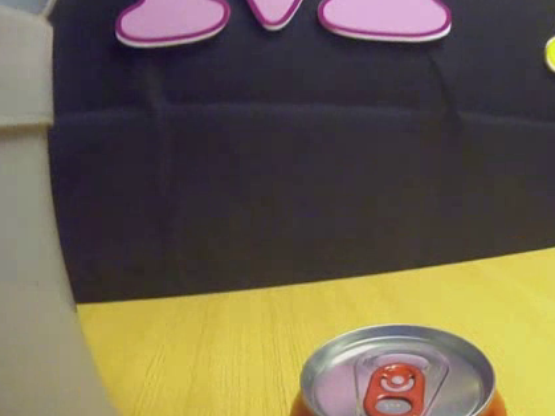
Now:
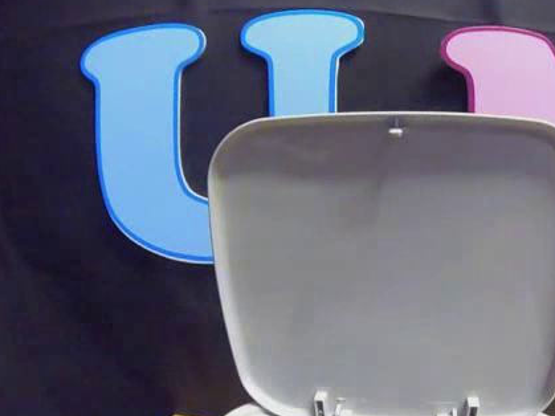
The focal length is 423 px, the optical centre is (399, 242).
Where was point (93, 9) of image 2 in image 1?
out of view
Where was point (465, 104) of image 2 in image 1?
out of view
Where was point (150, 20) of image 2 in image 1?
out of view
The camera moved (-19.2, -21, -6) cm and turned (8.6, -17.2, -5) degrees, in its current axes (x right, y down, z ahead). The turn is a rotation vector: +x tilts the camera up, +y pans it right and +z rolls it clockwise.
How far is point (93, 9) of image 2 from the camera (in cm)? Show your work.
In image 1: out of view, so can't triangulate
Depth ≈ 34.3 cm
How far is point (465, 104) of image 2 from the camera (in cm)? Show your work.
In image 1: out of view, so can't triangulate
Depth ≈ 43.3 cm
